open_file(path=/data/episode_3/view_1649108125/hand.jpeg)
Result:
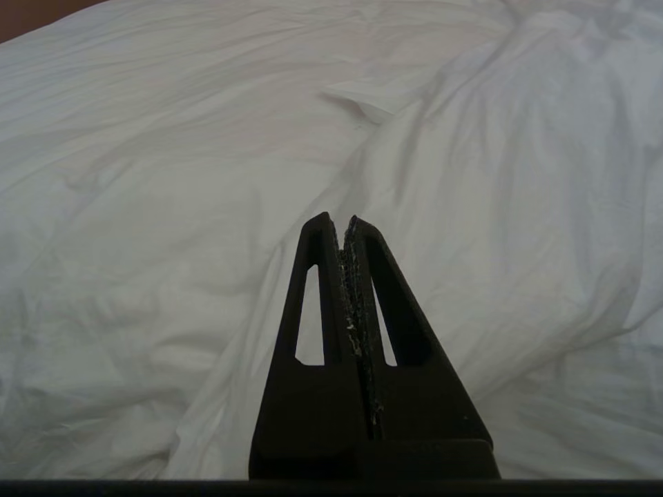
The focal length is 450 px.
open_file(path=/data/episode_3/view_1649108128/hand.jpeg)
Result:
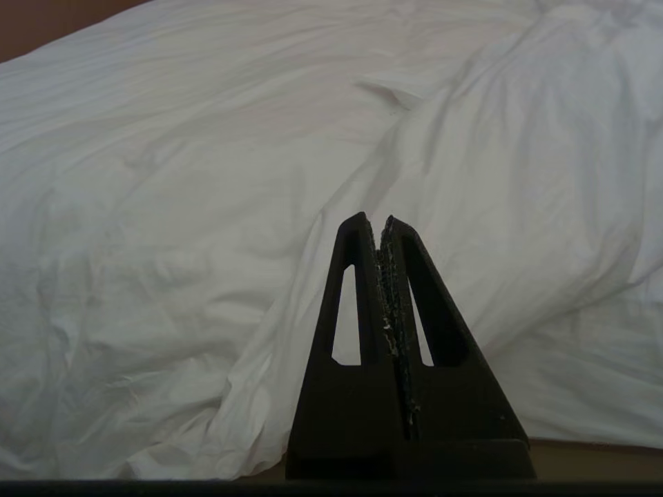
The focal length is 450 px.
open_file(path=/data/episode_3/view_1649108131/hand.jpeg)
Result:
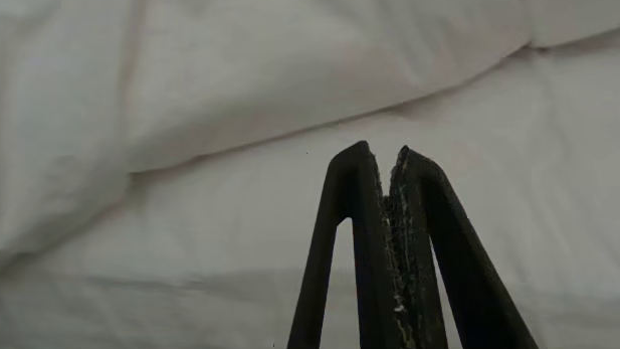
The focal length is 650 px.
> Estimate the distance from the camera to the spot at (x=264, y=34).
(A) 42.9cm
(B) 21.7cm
(A) 42.9cm
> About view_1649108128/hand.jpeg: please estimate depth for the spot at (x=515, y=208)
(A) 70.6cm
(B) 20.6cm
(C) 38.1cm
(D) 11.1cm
(C) 38.1cm
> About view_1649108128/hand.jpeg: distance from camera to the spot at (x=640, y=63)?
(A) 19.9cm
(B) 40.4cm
(B) 40.4cm
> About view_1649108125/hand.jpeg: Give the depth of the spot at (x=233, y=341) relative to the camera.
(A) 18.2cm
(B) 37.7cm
(B) 37.7cm
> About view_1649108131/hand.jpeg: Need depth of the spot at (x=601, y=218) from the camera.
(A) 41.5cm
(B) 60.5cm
(A) 41.5cm
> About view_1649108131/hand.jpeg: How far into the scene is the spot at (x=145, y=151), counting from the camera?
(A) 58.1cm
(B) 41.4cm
(B) 41.4cm
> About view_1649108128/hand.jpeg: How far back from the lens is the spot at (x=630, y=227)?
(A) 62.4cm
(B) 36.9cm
(B) 36.9cm
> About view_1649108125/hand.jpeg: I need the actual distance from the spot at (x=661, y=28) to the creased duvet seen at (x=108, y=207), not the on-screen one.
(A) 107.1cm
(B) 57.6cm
(B) 57.6cm
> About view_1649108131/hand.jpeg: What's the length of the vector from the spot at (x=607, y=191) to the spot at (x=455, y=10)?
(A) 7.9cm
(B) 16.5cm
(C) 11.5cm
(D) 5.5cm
(B) 16.5cm
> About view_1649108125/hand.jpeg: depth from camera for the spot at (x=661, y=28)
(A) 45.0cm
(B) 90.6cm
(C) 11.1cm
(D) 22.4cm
(A) 45.0cm
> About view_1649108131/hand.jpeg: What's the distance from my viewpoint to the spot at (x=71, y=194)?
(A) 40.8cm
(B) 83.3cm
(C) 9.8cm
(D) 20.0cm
(A) 40.8cm
